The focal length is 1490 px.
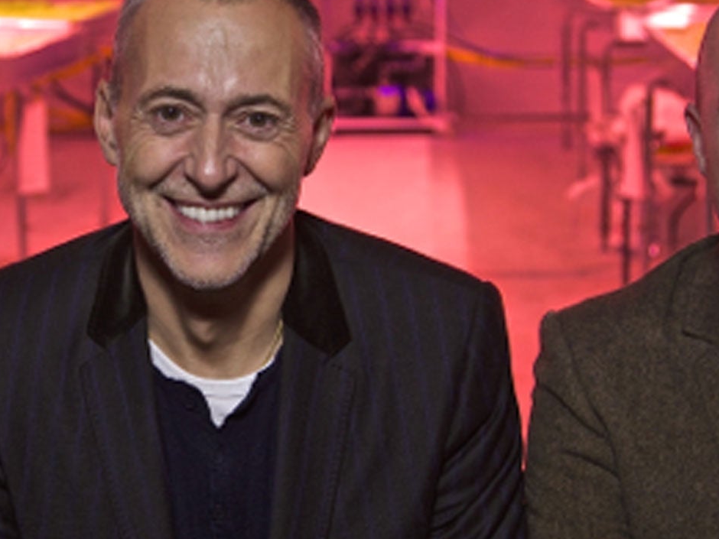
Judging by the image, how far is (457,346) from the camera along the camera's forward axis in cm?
203

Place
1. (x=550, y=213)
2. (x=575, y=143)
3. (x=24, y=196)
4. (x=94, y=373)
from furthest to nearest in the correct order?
(x=575, y=143) → (x=550, y=213) → (x=24, y=196) → (x=94, y=373)

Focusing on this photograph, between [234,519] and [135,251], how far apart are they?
395 millimetres

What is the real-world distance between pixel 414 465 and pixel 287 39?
0.59 m

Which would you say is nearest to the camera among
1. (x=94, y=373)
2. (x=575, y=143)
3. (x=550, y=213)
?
(x=94, y=373)

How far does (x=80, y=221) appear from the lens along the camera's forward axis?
9.21 metres

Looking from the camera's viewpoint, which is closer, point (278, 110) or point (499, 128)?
point (278, 110)

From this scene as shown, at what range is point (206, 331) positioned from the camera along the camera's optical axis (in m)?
2.01

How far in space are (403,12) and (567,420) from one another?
1171 centimetres

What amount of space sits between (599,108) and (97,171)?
12.7 feet

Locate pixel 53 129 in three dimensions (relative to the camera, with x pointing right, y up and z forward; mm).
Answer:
(-2749, 1256, 13182)

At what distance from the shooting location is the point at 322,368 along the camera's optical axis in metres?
1.99

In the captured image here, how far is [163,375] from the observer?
6.63 ft

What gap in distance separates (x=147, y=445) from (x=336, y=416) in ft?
0.82

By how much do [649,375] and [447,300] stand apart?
28 centimetres

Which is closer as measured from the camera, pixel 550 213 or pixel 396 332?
pixel 396 332

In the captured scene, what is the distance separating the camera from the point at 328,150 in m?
11.8

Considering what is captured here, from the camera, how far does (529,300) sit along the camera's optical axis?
285 inches

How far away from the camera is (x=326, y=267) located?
207 cm

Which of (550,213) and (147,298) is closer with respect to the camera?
(147,298)

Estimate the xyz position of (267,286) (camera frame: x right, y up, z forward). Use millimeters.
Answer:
(-126, -23, 2037)

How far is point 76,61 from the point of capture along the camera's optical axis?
845 cm

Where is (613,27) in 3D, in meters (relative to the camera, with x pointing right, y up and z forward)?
(1.79, 1.71, 10.64)
